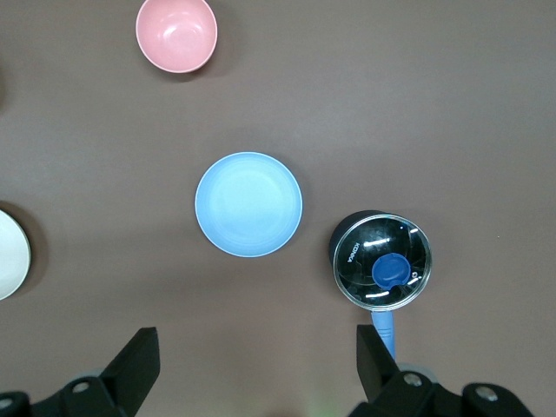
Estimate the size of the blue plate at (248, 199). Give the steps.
Actual span ≈ 19.7 cm
Edges: (195, 204), (301, 204)
Apparent span = 301 − 195 = 106 px
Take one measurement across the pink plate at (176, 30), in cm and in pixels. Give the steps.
Actual span ≈ 13.4 cm
Edges: (136, 36), (216, 36)
Apparent span = 216 − 136 = 80 px
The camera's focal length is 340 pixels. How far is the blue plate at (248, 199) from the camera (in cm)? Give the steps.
Depth = focal length × actual span / apparent span = 340 × 19.7 / 106 = 63.2 cm
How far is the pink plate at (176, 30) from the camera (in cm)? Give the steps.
Depth = focal length × actual span / apparent span = 340 × 13.4 / 80 = 57.0 cm
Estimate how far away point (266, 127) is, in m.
0.628
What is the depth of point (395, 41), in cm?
60.5
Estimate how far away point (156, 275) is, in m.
0.662
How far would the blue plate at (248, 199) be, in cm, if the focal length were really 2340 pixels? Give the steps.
Depth = focal length × actual span / apparent span = 2340 × 19.7 / 106 = 434.9 cm
